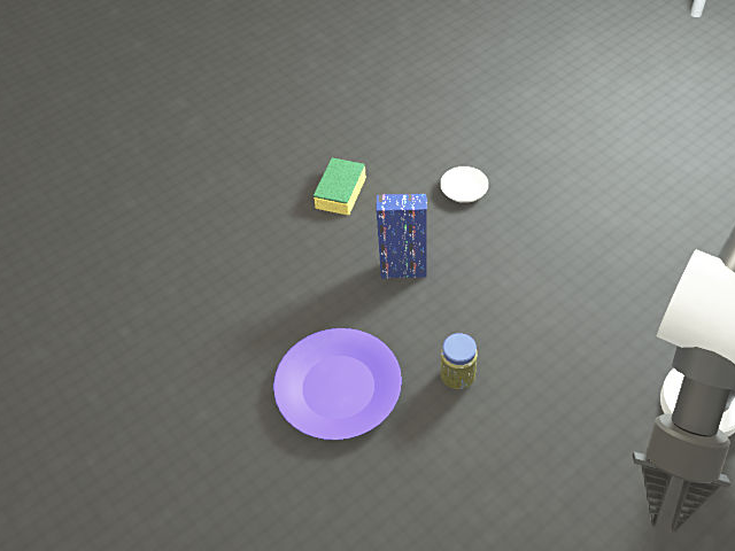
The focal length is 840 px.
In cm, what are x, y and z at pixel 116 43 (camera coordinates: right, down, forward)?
(-63.0, -58.4, 211.7)

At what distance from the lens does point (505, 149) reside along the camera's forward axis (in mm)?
1811

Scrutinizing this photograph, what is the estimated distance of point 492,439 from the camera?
1.396 m

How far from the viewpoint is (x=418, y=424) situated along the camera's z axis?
1.421 meters

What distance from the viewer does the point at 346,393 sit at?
1.461 m

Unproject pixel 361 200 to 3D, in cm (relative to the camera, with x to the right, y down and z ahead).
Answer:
(-1.3, -15.7, 174.3)

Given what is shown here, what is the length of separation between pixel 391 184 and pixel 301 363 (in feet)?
1.552

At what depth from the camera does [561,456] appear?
1369 mm

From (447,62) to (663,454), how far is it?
1.313 metres

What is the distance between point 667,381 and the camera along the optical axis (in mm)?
1403

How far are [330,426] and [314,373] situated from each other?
113mm

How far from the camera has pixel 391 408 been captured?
1.418 m

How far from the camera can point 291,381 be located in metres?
1.473

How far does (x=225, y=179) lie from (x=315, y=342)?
1.587ft

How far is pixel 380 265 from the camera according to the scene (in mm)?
1584

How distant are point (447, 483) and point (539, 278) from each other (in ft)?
1.499

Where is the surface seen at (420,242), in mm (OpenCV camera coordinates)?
(98, -60, 1527)
